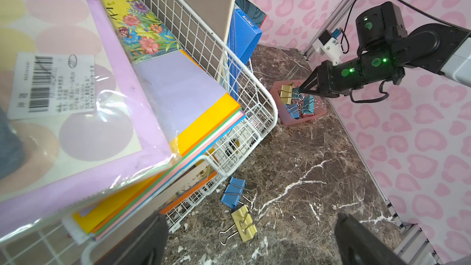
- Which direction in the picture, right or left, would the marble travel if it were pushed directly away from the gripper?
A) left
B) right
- B) right
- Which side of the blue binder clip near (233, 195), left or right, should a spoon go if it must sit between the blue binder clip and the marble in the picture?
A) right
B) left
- A) right
